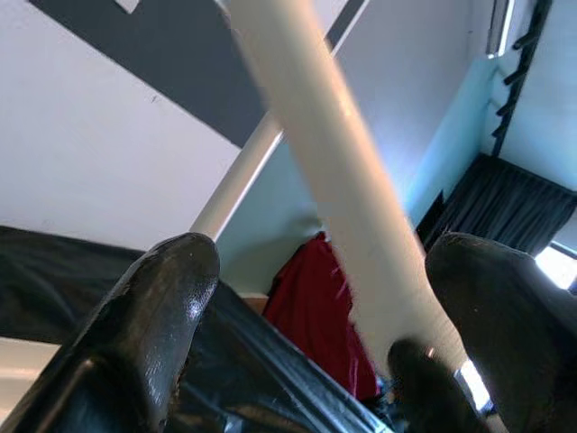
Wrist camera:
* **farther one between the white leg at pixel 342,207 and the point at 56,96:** the point at 56,96
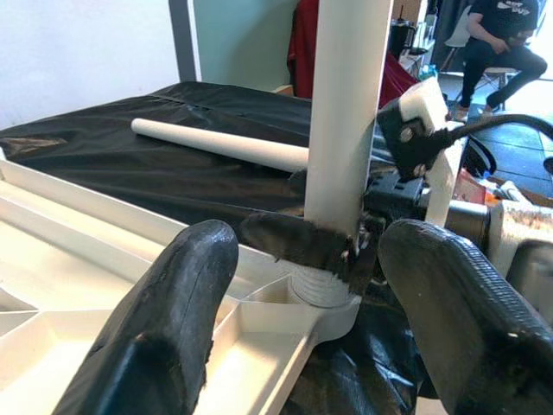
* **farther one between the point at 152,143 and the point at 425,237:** the point at 152,143
